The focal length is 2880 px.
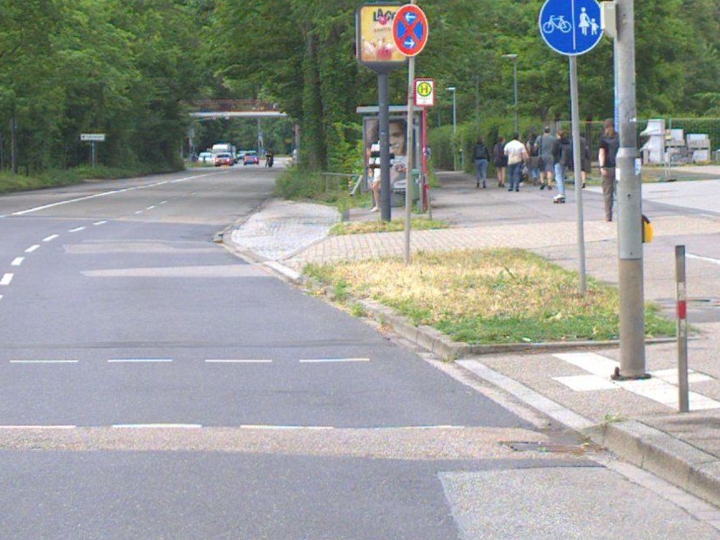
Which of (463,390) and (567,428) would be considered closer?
(567,428)

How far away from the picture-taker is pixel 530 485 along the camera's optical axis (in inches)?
536

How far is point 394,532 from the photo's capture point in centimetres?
1179

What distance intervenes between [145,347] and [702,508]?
10.5m

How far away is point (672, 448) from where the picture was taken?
13946 mm

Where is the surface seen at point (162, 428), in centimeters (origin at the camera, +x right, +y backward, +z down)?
(-111, -1612, 88)

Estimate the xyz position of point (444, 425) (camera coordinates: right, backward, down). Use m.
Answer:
(0.48, -16.45, 0.88)

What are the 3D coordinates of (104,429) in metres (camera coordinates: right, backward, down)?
(-1.43, -16.12, 0.89)

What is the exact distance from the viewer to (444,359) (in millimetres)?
21422

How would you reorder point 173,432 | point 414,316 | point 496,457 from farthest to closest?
point 414,316, point 173,432, point 496,457

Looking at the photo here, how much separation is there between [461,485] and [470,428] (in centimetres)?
264

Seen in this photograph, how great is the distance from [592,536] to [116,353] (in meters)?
10.6

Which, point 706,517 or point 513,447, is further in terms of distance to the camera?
point 513,447

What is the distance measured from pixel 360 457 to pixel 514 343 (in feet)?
21.5

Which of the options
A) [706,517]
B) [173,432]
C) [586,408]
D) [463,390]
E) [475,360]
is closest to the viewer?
[706,517]

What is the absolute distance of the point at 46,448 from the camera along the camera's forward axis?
594 inches

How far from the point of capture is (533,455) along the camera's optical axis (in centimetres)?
1480

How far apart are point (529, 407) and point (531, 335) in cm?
400

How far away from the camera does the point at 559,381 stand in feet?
62.4

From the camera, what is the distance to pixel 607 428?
637 inches

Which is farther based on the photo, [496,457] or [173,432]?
[173,432]

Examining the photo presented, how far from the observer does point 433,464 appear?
571 inches

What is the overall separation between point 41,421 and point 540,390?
3.53 meters
